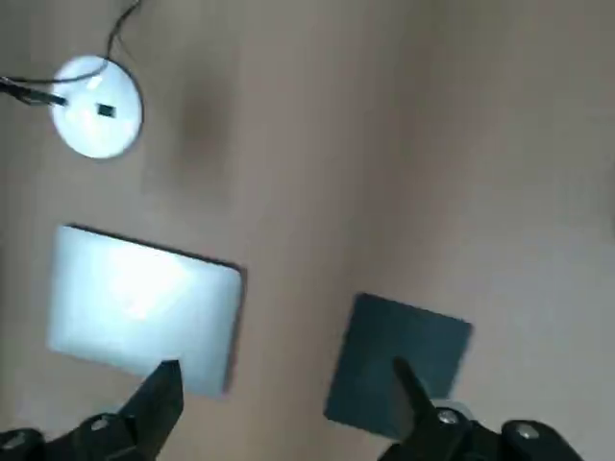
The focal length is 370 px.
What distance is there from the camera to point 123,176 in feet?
1.784

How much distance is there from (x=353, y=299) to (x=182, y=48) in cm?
40.9

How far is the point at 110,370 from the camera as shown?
60.3 cm

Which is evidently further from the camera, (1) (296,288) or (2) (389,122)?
(1) (296,288)

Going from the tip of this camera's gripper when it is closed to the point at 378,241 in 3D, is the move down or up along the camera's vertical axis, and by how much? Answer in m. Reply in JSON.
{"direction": "up", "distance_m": 0.042}

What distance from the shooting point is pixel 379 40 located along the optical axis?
1.463 ft

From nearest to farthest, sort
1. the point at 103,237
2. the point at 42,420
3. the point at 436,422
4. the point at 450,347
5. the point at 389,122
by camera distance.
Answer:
the point at 436,422 → the point at 389,122 → the point at 450,347 → the point at 103,237 → the point at 42,420

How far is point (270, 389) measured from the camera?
55.5cm

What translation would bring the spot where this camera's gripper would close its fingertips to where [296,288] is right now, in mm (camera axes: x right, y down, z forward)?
(-9, 24, 365)

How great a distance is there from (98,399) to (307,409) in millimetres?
359

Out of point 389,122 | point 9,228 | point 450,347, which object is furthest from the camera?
point 9,228

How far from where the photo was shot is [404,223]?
47.6cm

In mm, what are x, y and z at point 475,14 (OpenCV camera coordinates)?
(190, -249, 422)

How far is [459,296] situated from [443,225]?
9.6 centimetres

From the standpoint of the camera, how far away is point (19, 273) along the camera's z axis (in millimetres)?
603

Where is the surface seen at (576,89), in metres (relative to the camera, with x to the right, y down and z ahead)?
(0.300, -0.160, 0.415)

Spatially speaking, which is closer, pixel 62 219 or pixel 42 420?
pixel 62 219

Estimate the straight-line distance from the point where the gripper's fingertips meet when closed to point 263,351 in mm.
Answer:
413

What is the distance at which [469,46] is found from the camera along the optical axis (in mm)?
428

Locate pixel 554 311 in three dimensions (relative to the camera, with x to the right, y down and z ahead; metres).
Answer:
(0.306, 0.099, 0.458)

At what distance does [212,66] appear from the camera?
1.611ft

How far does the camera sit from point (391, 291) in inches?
19.47

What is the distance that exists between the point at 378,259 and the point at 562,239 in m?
0.220

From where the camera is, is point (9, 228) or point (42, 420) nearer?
point (9, 228)

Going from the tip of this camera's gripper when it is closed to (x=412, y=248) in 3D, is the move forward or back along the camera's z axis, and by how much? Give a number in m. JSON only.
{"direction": "forward", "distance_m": 0.324}

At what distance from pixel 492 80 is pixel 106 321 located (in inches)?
25.30

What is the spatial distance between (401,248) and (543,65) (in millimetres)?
263
